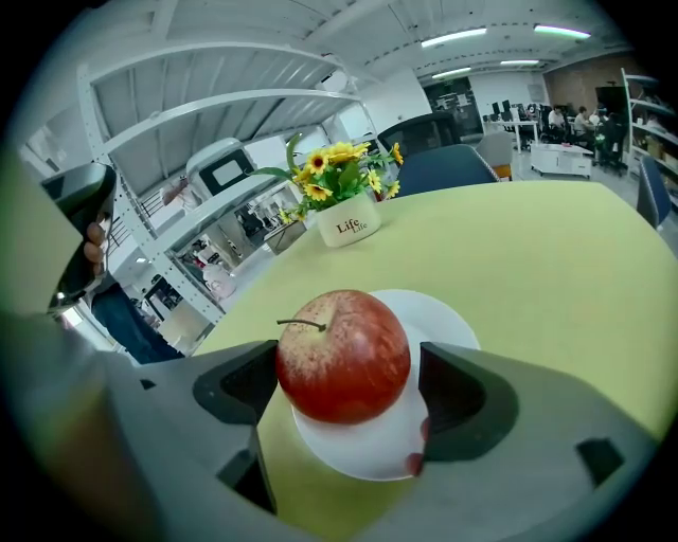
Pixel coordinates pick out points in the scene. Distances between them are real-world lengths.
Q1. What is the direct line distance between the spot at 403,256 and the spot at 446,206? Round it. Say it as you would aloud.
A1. Sixteen centimetres.

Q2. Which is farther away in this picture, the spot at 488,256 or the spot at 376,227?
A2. The spot at 376,227.

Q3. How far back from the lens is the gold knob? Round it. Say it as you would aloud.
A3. Gold knob not found.

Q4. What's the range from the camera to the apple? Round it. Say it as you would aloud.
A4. Six centimetres.

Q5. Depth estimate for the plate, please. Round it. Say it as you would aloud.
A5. Eleven centimetres.

